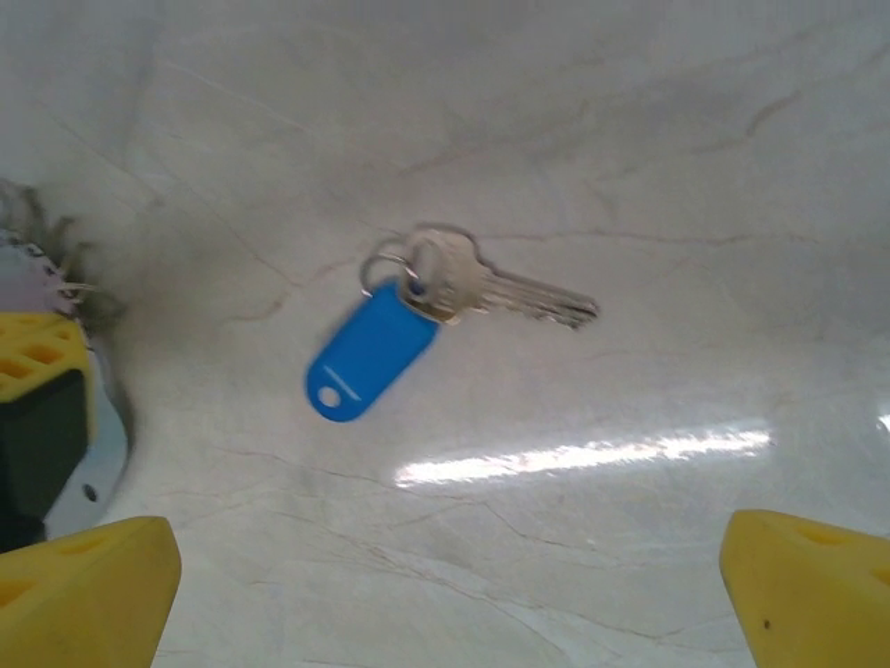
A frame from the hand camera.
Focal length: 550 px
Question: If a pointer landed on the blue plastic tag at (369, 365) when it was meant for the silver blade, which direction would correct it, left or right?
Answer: right

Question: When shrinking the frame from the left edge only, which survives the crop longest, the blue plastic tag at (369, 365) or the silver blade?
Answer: the silver blade

